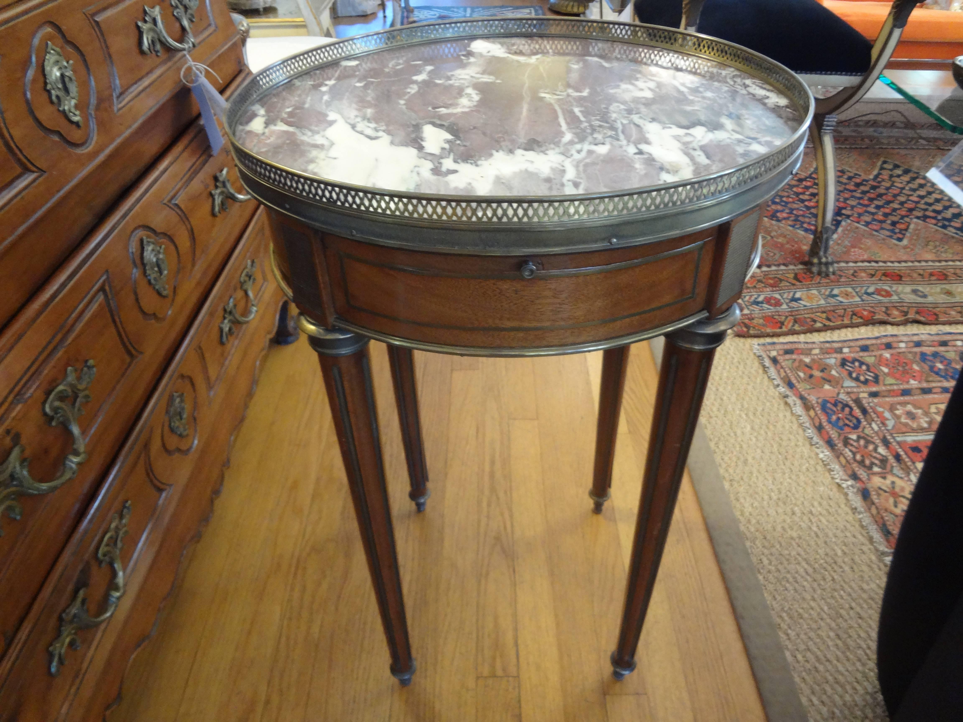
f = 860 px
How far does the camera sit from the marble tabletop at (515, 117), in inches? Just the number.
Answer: 35.3
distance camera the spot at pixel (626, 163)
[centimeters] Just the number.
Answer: 80.3
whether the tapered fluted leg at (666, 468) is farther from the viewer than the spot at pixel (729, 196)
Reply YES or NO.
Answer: YES.
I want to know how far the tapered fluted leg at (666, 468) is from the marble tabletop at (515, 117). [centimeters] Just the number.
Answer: 41.9
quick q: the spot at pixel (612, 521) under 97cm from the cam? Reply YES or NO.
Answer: NO.
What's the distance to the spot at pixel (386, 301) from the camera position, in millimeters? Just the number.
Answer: 799
